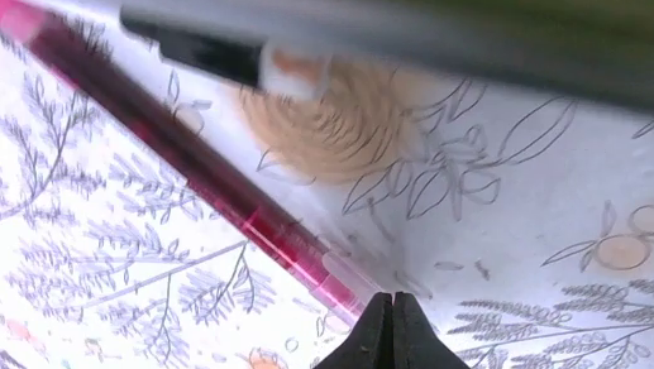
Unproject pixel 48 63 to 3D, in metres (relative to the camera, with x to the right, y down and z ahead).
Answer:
(-0.067, -0.029, 0.146)

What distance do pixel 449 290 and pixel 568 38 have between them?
7.5cm

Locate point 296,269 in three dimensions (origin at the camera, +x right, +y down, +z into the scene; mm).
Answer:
(-8, 25, 158)

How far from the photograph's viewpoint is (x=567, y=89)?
0.333 ft

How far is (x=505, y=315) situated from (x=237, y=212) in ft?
0.26

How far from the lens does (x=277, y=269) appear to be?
16.8cm

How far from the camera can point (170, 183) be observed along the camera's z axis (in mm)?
164

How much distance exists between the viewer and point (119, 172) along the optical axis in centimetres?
17.0

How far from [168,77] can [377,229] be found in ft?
0.21

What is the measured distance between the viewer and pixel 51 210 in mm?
195

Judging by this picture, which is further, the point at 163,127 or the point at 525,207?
the point at 163,127

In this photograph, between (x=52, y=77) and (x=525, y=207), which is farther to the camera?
(x=52, y=77)

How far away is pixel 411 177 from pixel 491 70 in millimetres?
34

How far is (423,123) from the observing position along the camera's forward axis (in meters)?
0.12

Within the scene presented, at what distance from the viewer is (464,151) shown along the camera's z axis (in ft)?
0.39

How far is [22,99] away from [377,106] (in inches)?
4.17

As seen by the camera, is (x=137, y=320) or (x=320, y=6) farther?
(x=137, y=320)

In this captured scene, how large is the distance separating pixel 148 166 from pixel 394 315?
0.09 meters

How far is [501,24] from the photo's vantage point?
9.7 cm

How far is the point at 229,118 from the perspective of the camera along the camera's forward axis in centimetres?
14.1

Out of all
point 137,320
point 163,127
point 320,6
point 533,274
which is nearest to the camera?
point 320,6

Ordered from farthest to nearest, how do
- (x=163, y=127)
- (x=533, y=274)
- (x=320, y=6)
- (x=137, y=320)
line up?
(x=137, y=320), (x=163, y=127), (x=533, y=274), (x=320, y=6)

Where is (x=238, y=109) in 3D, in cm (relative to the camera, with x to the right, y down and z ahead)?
(-2.1, -1.8, 13.8)
